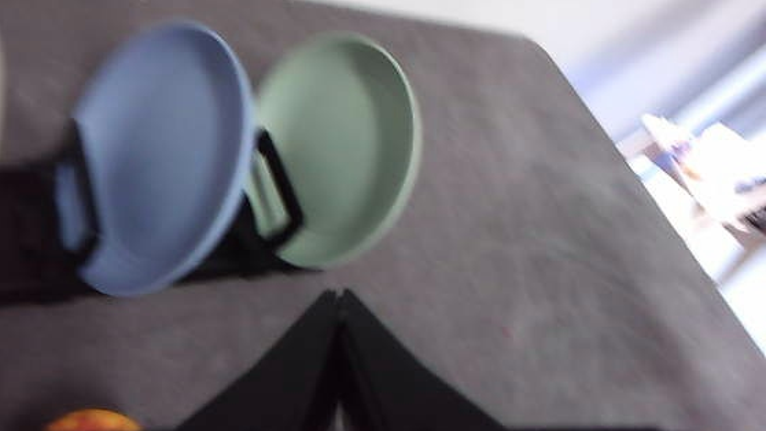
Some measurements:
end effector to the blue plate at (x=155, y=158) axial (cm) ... 34.1
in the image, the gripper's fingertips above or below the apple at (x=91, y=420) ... above
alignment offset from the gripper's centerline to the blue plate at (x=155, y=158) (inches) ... 5.4 left / 2.9 down
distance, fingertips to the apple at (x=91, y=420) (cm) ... 30.9
